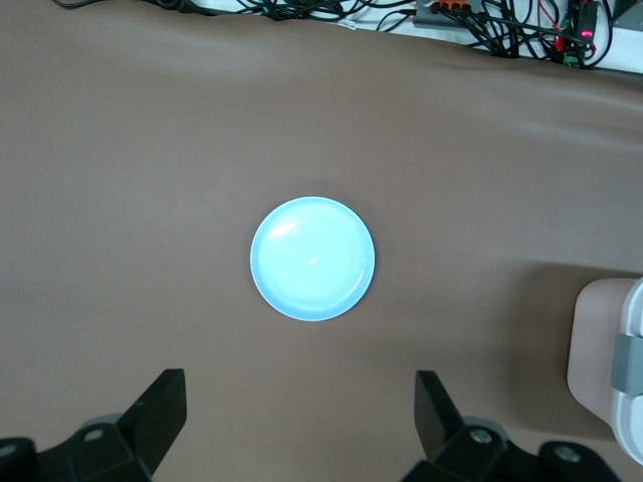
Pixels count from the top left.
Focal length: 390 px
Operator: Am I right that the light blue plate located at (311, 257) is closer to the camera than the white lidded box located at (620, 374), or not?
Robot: No.
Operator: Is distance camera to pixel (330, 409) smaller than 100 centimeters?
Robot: Yes.
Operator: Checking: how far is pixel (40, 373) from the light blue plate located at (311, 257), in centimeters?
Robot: 46.1 centimeters.
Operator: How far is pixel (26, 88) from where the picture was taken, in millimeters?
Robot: 613 millimeters.
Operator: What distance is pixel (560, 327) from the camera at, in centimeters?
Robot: 59.3 centimeters.
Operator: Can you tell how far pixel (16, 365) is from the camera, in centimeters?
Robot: 60.3 centimeters.
